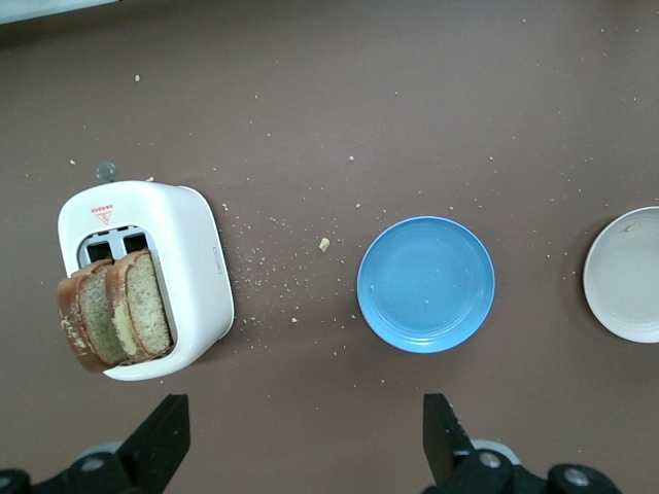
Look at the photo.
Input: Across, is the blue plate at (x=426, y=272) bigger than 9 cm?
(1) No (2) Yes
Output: 2
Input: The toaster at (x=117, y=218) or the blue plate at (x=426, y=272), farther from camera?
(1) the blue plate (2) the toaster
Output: 1
